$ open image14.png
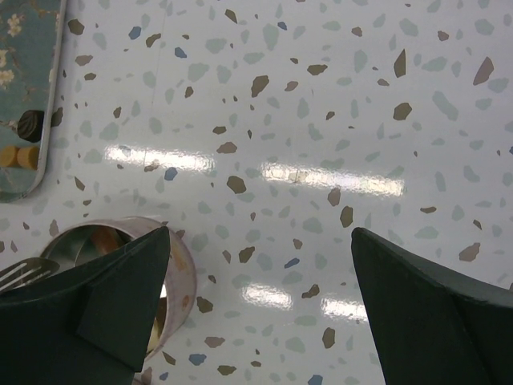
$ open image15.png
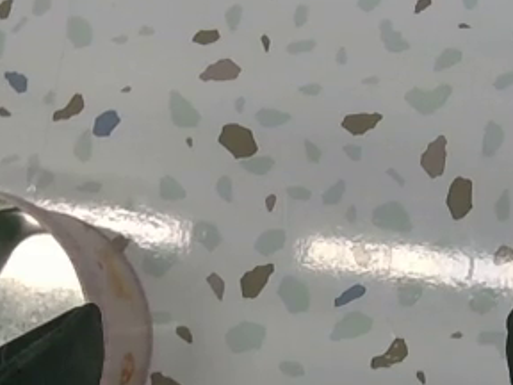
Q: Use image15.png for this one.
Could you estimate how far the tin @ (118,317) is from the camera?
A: Around 31.0 centimetres.
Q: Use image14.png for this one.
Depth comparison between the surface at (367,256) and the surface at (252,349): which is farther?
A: That would be the surface at (252,349).
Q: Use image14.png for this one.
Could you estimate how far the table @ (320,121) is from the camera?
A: The depth is 30.7 centimetres.
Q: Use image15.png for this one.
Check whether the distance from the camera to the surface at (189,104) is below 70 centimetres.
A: Yep
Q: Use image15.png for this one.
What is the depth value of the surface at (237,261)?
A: I'd estimate 34.3 centimetres.
